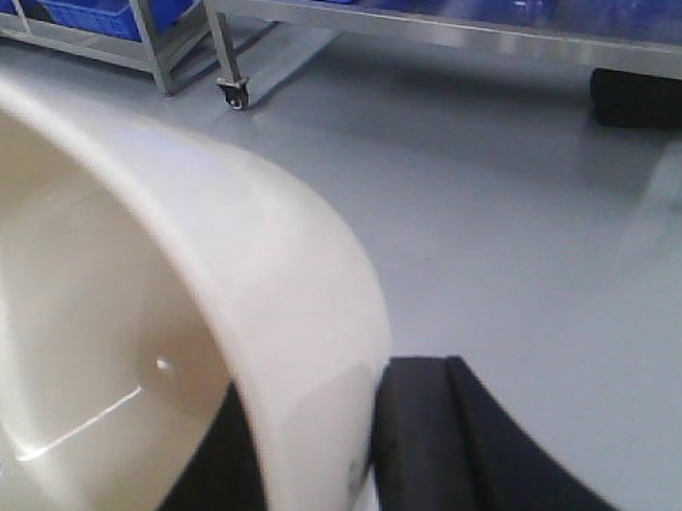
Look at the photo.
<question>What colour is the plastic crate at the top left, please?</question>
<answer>Blue</answer>
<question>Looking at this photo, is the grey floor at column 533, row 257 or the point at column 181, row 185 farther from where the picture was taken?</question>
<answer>The grey floor is the farther one.</answer>
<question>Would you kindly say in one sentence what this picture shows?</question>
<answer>The picture shows a close-up of a smooth, pale curved object in front of a grey floor, with metal racks and blue containers in the background.</answer>
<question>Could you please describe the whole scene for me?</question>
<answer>A large, smooth, off-white curved object fills the left foreground, with a dark, blurry shape beside it at the bottom. Behind it is a plain grey floor. Along the top are metal frames or tables, one with a caster wheel, and some blue containers.</answer>
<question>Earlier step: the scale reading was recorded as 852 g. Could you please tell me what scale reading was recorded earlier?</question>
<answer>852 g</answer>
